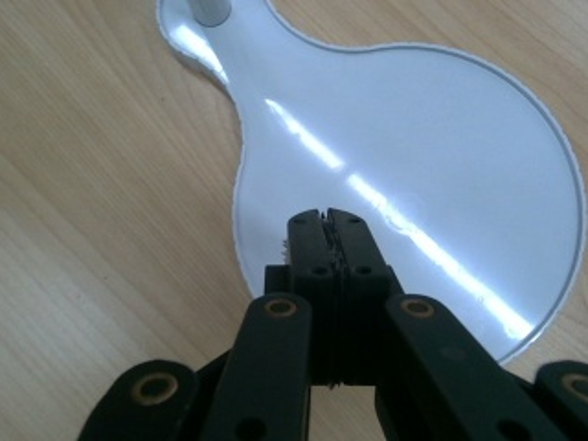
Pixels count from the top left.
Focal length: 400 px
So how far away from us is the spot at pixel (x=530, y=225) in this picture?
The depth is 19.3 centimetres.
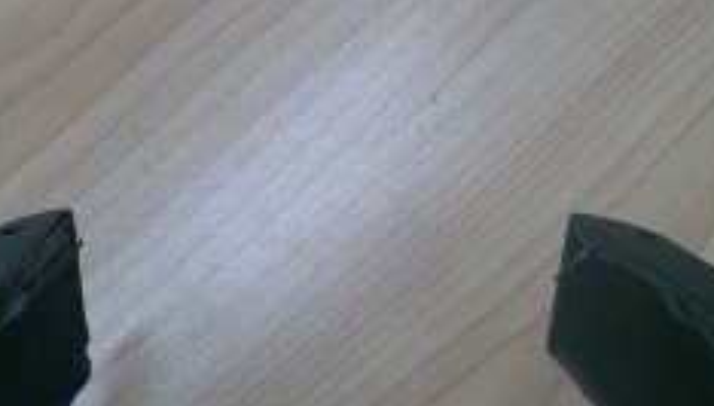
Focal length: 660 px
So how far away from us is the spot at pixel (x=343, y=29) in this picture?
The depth is 16.3 centimetres.
